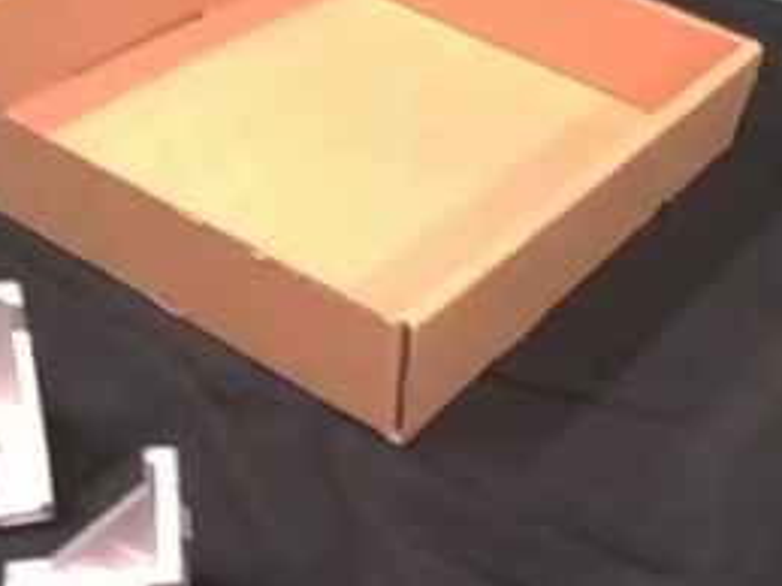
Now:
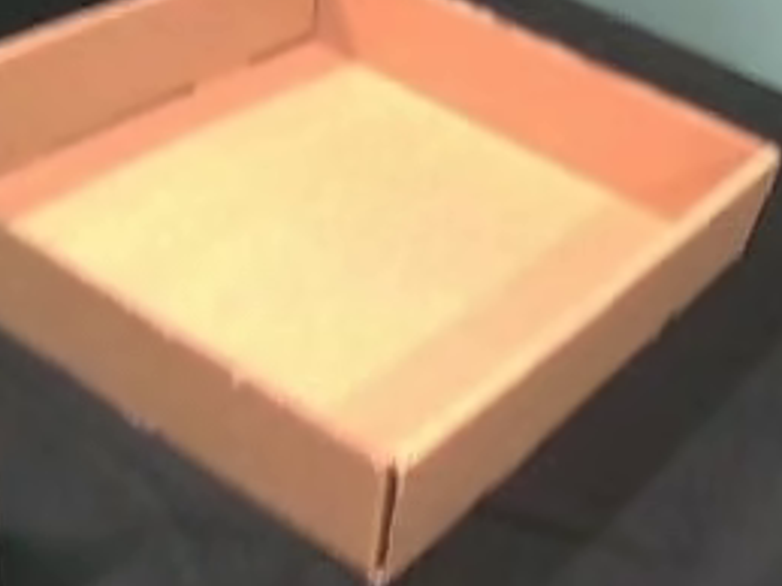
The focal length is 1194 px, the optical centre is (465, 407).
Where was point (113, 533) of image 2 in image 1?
[150, 406]
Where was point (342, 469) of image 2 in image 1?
[358, 337]
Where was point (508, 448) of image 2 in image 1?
[513, 319]
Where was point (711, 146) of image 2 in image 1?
[695, 40]
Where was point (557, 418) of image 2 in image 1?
[557, 295]
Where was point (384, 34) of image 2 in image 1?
out of view
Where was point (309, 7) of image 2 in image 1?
out of view
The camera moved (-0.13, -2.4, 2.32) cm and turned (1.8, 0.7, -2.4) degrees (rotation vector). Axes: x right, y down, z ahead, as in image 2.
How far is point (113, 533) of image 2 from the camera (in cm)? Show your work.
Same point in image 1: (150, 406)
Lens distortion: small
Corrected for the turn = (150, 406) rotated by (-1.8, -0.7, 2.4) degrees = (134, 430)
Disparity in y = 430 − 533 = -103 px
Pixels from centre = 430 − 407 = 23 px
Depth = (focal length × move down − pixels from centre × move ahead) ÷ disparity = (1194 × (-2.4) − 23 × 2.32) ÷ (-103) = (-2865.6 − 53.36) ÷ (-103) = -2918.96 ÷ (-103) = 28.3 cm
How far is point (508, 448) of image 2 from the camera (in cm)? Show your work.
Same point in image 1: (513, 319)
Lens distortion: small
Corrected for the turn = (513, 319) rotated by (-1.8, -0.7, 2.4) degrees = (501, 358)
Disparity in y = 358 − 448 = -90 px
Pixels from centre = 358 − 407 = -49 px
Depth = (focal length × move down − pixels from centre × move ahead) ÷ disparity = (1194 × (-2.4) − (-49) × 2.32) ÷ (-90) = (-2865.6 − (-113.68)) ÷ (-90) = -2751.92 ÷ (-90) = 30.6 cm
